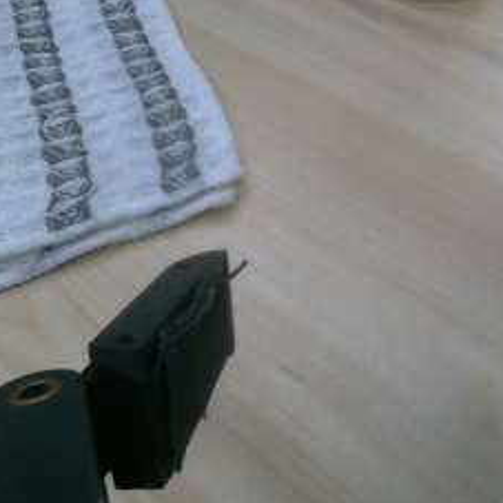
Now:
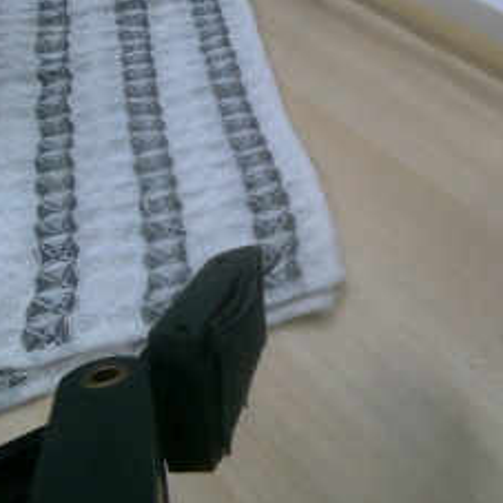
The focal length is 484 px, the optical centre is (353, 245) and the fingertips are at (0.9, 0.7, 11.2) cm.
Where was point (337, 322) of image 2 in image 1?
[240, 215]
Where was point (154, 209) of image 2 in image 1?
[54, 135]
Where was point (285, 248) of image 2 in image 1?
[185, 155]
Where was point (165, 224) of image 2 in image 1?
[66, 147]
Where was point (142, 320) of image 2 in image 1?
[47, 229]
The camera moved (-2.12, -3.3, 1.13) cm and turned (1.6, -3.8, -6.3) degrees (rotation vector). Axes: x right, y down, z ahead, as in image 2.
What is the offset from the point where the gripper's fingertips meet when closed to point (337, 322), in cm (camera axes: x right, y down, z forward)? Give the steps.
Match in image 1: (240, 215)
Lens distortion: small
Corrected for the turn = (240, 215) rotated by (-1.6, 3.8, 6.3) degrees = (277, 219)
Parallax in y = 219 - 322 = -103 px
Pixels from centre = 219 - 245 = -26 px
Depth = (focal length * move down - pixels from centre * move ahead) / parallax = (484 * (-3.3) - (-26) * 1.13) / (-103) = (-1597.2 - (-29.38)) / (-103) = -1567.82 / (-103) = 15.2 cm
Right of the camera = (x - centre x) * depth / focal length = (337 - 353) * 15.2 / 484 = -0.5 cm
Down from the camera = (y - centre y) * depth / focal length = (322 - 245) * 15.2 / 484 = 2.4 cm
Offset = (right, down, depth) - fingertips = (-0.5, 2.4, 15.2) - (0.9, 0.7, 11.2) = (-1.4, 1.7, 4.0) cm
Between the fingers? no
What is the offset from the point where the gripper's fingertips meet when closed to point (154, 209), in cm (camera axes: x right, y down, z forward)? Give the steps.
Match in image 1: (54, 135)
Lens distortion: small
Corrected for the turn = (54, 135) rotated by (-1.6, 3.8, 6.3) degrees = (111, 124)
Parallax in y = 124 - 209 = -85 px
Pixels from centre = 124 - 245 = -121 px
Depth = (focal length * move down - pixels from centre * move ahead) / parallax = (484 * (-3.3) - (-121) * 1.13) / (-85) = (-1597.2 - (-136.73)) / (-85) = -1460.47 / (-85) = 17.2 cm
Right of the camera = (x - centre x) * depth / focal length = (154 - 353) * 17.2 / 484 = -7.1 cm
Down from the camera = (y - centre y) * depth / focal length = (209 - 245) * 17.2 / 484 = -1.3 cm
Offset = (right, down, depth) - fingertips = (-7.1, -1.3, 17.2) - (0.9, 0.7, 11.2) = (-8.0, -2.0, 6.0) cm
Between the fingers? no
